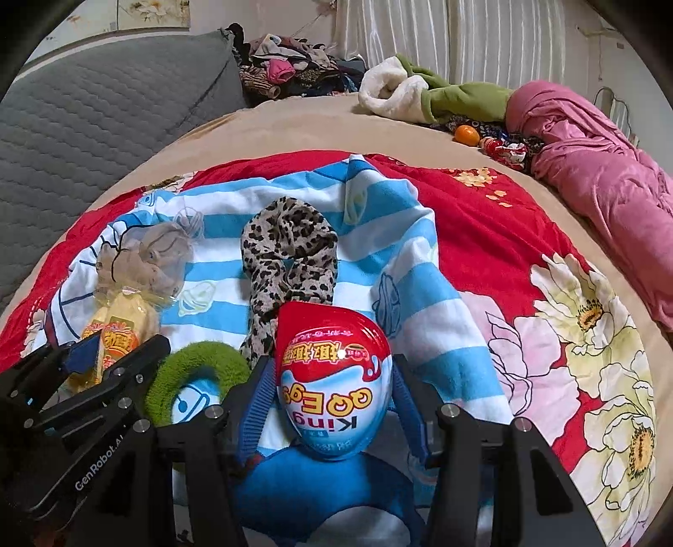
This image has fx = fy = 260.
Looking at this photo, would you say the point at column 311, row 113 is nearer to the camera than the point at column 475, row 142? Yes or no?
no
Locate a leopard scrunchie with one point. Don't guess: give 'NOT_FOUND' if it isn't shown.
column 290, row 257
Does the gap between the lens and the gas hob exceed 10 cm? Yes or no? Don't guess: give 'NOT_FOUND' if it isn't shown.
NOT_FOUND
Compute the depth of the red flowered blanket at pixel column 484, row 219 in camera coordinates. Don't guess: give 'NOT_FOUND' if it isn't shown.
about 19.4 cm
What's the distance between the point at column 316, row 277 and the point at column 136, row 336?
about 11.7 cm
